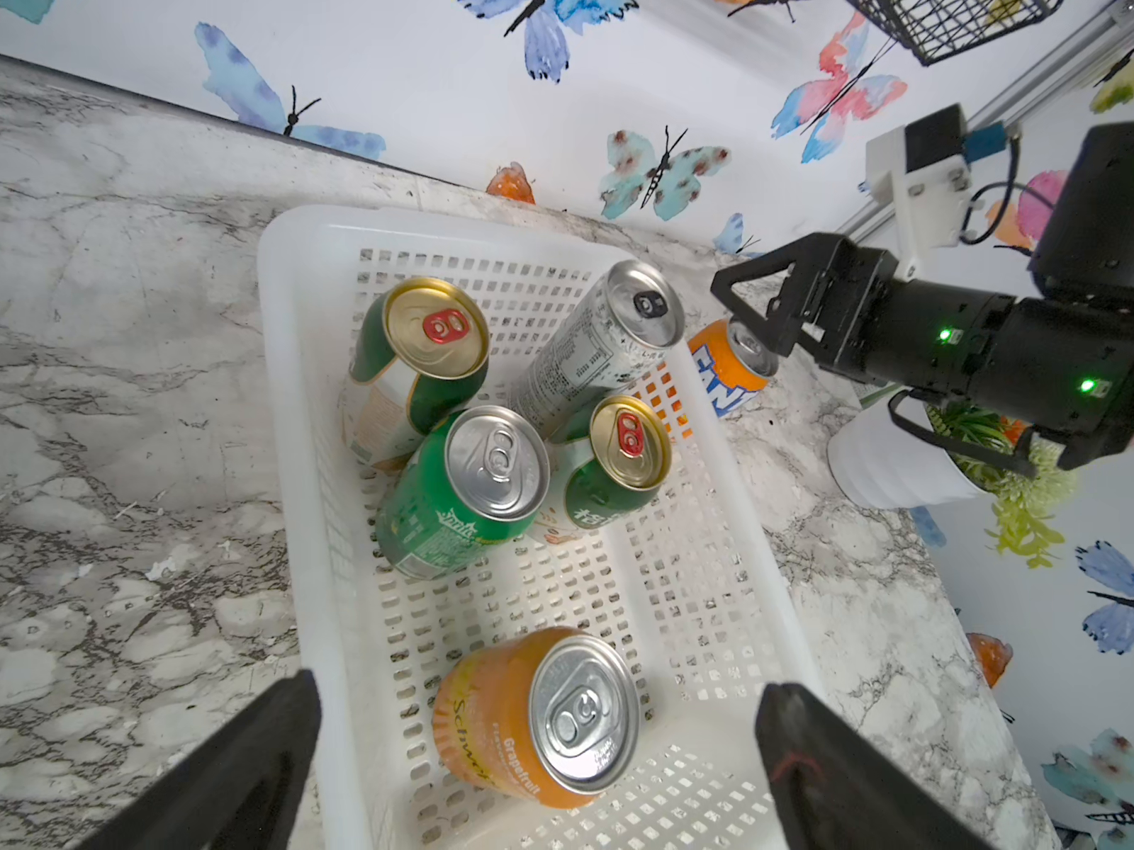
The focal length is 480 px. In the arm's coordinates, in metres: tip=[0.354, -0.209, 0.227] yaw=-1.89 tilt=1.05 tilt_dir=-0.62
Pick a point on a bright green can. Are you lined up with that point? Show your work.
Bright green can: pixel (466, 497)
Where the gripper would land if lowered straight down: (358, 713)
Offset right in the image ≈ 0.012 m
Offset up in the image ≈ 0.076 m
Image right, in the arm's axes = (cos(yaw), sin(yaw)) = (cos(-1.89), sin(-1.89)) = (-0.314, -0.949)
Image up, in the arm's axes = (-sin(yaw), cos(yaw)) = (0.949, -0.314)
Move = offset right × image right + offset up × image up = 0.012 × (-0.314, -0.949) + 0.076 × (0.949, -0.314) = (0.068, -0.035) m
New position = tip + move = (0.354, -0.209) + (0.068, -0.035) = (0.422, -0.244) m
Distance to move = √(0.068² + (-0.035)²) = 0.076 m
Lined up (within 0.02 m)? 0.076 ≥ 0.02, so no
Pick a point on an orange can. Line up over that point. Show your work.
Orange can: pixel (537, 703)
Where the gripper would land if lowered straight down: (358, 713)
Offset right in the image ≈ 0.048 m
Offset up in the image ≈ 0.002 m
Image right, in the arm's axes = (cos(yaw), sin(yaw)) = (cos(-1.89), sin(-1.89)) = (-0.314, -0.949)
Image up, in the arm's axes = (-sin(yaw), cos(yaw)) = (0.949, -0.314)
Move = offset right × image right + offset up × image up = 0.048 × (-0.314, -0.949) + 0.002 × (0.949, -0.314) = (-0.013, -0.046) m
New position = tip + move = (0.354, -0.209) + (-0.013, -0.046) = (0.341, -0.255) m
Distance to move = √((-0.013)² + (-0.046)²) = 0.048 m
Lined up already (within 0.02 m)? 0.048 ≥ 0.02, so no
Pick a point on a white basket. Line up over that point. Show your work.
White basket: pixel (669, 582)
Where the gripper would land if lowered straight down: (358, 713)
Offset right in the image ≈ 0.195 m
Offset up in the image ≈ 0.078 m
Image right, in the arm's axes = (cos(yaw), sin(yaw)) = (cos(-1.89), sin(-1.89)) = (-0.314, -0.949)
Image up, in the arm's axes = (-sin(yaw), cos(yaw)) = (0.949, -0.314)
Move = offset right × image right + offset up × image up = 0.195 × (-0.314, -0.949) + 0.078 × (0.949, -0.314) = (0.013, -0.210) m
New position = tip + move = (0.354, -0.209) + (0.013, -0.210) = (0.367, -0.419) m
Distance to move = √(0.013² + (-0.210)²) = 0.210 m
Lined up already (within 0.02 m)? 0.210 ≥ 0.02, so no
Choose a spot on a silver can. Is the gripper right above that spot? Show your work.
Silver can: pixel (622, 329)
Where the gripper would land if lowered straight down: (358, 713)
Offset right in the image ≈ 0.079 m
Offset up in the image ≈ 0.165 m
Image right, in the arm's axes = (cos(yaw), sin(yaw)) = (cos(-1.89), sin(-1.89)) = (-0.314, -0.949)
Image up, in the arm's axes = (-sin(yaw), cos(yaw)) = (0.949, -0.314)
Move = offset right × image right + offset up × image up = 0.079 × (-0.314, -0.949) + 0.165 × (0.949, -0.314) = (0.132, -0.127) m
New position = tip + move = (0.354, -0.209) + (0.132, -0.127) = (0.486, -0.336) m
Distance to move = √(0.132² + (-0.127)²) = 0.183 m
Lined up (within 0.02 m)? 0.183 ≥ 0.02, so no
